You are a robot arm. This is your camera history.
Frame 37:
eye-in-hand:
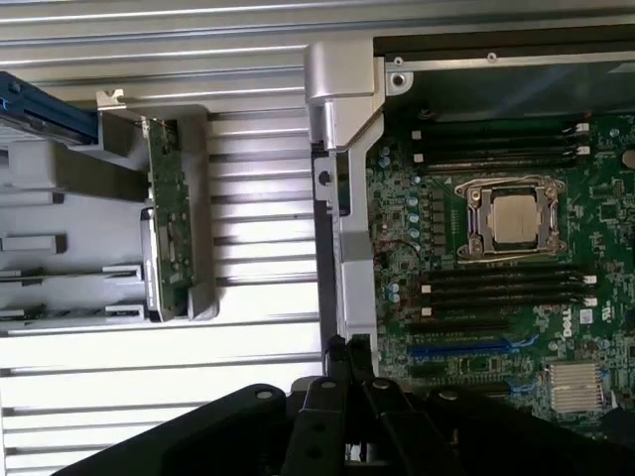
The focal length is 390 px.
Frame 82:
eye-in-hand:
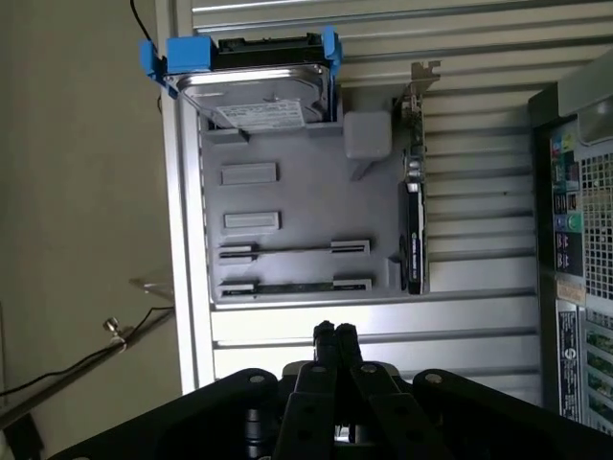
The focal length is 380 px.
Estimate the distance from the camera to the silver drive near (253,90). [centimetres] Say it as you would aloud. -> twenty-four centimetres
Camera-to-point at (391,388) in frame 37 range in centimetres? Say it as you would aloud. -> eleven centimetres
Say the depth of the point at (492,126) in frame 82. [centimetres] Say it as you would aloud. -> thirty-six centimetres
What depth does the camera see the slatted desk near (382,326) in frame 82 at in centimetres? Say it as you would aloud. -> thirty-eight centimetres
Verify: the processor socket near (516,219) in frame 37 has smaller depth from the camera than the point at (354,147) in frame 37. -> no
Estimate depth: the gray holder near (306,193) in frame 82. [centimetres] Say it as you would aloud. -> thirty-six centimetres
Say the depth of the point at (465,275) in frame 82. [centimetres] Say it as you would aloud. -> thirty-seven centimetres
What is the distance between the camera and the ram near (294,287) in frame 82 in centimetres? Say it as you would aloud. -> thirty-seven centimetres
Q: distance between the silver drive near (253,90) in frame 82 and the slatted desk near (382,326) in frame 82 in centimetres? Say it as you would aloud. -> twenty-five centimetres
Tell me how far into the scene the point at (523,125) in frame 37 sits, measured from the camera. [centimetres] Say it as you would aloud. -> thirty-five centimetres
